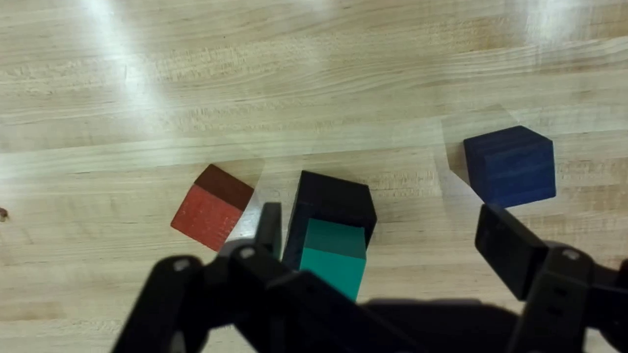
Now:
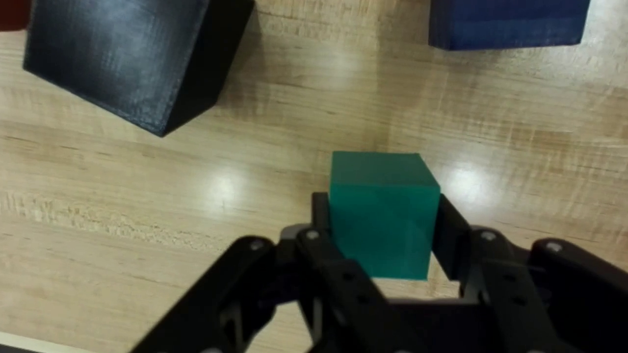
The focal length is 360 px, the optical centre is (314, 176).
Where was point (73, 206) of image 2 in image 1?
hidden
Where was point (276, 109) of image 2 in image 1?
[387, 236]
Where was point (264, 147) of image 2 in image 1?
[382, 257]
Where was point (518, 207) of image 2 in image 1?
hidden
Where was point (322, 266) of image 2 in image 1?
on the gripper
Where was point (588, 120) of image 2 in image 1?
[572, 205]
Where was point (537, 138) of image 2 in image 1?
[545, 219]
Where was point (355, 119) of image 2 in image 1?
[435, 231]
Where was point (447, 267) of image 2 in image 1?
on the gripper
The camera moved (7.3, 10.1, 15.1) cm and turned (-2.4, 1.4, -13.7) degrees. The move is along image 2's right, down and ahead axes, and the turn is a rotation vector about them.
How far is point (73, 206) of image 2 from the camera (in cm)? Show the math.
In image 1: hidden, so can't triangulate
Estimated depth ≈ 26.6 cm
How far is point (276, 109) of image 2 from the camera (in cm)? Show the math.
In image 1: (387, 236)
Lens distortion: small
With the camera's turn undone = (387, 236) rotated by (2.4, -1.4, 13.7) degrees = (363, 235)
Shift in y = 235 - 109 = 126 px
Pixels from centre = 235 - 176 = 59 px
Depth = (focal length · move down - pixels from centre · move ahead) / shift = (360 · 10.1 - 59 · 15.1) / 126 = (3636 - 890.9) / 126 = 2745.1 / 126 = 21.8 cm
